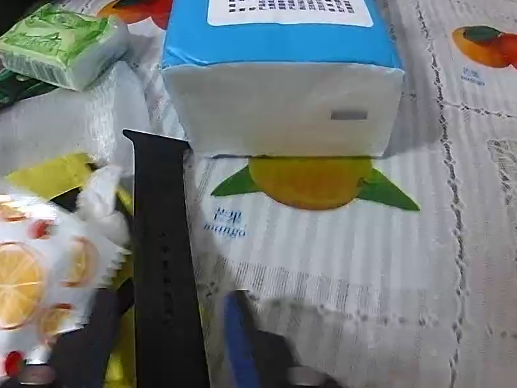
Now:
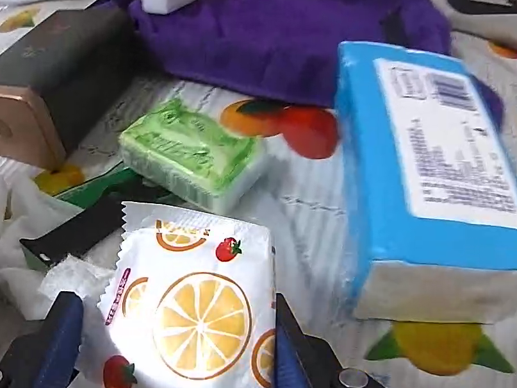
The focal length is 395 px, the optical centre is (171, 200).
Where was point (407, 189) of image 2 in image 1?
[210, 6]
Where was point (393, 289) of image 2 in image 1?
[215, 108]
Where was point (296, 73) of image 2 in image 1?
out of view
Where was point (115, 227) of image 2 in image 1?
out of view
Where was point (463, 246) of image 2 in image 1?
[274, 43]
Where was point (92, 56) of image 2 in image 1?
out of view
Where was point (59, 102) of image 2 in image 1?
out of view
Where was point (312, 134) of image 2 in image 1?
hidden
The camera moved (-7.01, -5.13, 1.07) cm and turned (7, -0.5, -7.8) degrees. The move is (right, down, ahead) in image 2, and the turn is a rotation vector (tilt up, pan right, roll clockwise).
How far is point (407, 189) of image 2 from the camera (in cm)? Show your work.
Match in image 1: (210, 6)
Lens distortion: too large to triangulate
Depth ≈ 14.0 cm
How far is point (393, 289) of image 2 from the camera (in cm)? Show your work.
Match in image 1: (215, 108)
Lens distortion: too large to triangulate
Depth ≈ 14.2 cm
